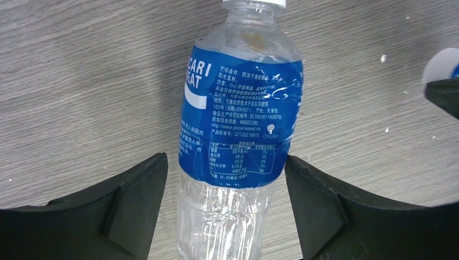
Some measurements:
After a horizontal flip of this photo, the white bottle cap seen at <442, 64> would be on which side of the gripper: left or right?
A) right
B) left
B
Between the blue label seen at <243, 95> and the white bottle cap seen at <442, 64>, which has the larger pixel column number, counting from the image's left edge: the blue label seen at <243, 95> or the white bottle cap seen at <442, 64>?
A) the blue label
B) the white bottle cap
B
